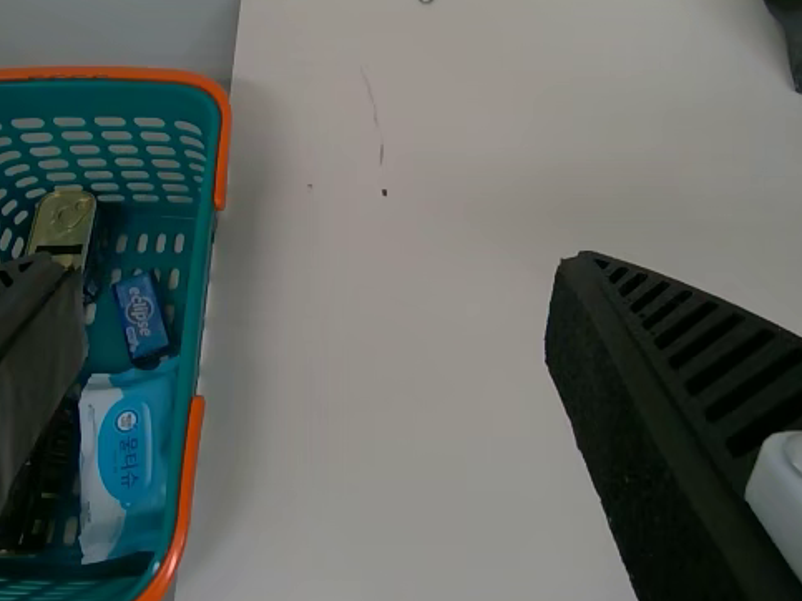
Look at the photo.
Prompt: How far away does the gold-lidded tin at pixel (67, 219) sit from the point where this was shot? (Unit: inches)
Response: 23.1 inches.

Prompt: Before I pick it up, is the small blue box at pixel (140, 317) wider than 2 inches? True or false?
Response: False.

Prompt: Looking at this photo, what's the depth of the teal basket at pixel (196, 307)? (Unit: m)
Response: 0.406 metres.

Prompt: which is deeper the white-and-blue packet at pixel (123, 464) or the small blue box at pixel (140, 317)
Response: The small blue box.

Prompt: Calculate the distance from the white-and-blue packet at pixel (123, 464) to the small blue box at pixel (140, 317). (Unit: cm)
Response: 12.9 centimetres.

